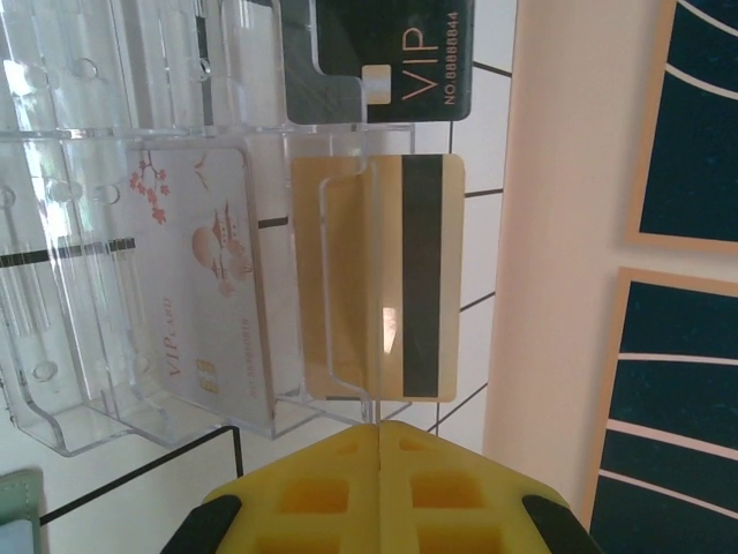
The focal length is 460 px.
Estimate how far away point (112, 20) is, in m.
0.158
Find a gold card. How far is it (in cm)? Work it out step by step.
Pixel: (415, 277)
Endpoints: (378, 156), (378, 396)
Size in the image = 396 − 156 = 240 px
True size ≈ 7.7 cm
Depth = focal length × true size ÷ size in the image = 460 × 7.7 ÷ 240 = 14.8 cm
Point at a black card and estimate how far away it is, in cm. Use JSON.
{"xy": [379, 59], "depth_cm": 12.8}
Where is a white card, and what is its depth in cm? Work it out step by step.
Pixel: (195, 277)
Endpoints: (185, 139), (213, 412)
Size in the image = √((213 − 185)² + (412 − 139)²) = 274 px
True size ≈ 9.0 cm
Depth = focal length × true size ÷ size in the image = 460 × 9.0 ÷ 274 = 15.1 cm
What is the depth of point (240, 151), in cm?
12.3
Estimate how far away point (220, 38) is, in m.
0.188
